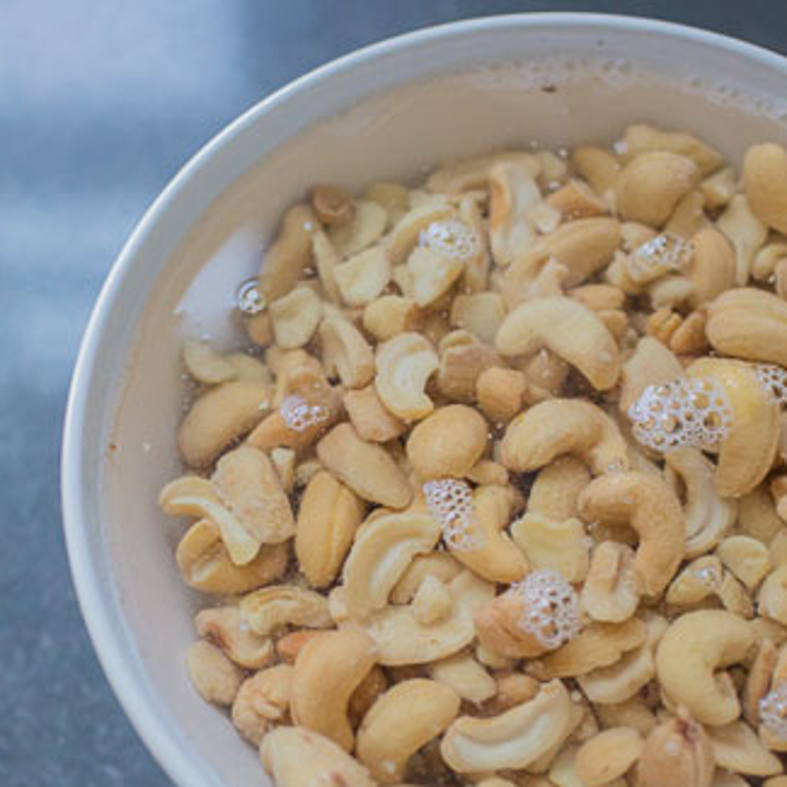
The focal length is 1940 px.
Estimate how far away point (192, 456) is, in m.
0.350
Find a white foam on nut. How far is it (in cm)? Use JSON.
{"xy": [681, 415], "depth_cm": 33.1}
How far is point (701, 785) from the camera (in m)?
0.316
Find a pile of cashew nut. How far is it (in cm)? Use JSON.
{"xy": [582, 516], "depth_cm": 33.2}
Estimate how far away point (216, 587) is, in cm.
34.1
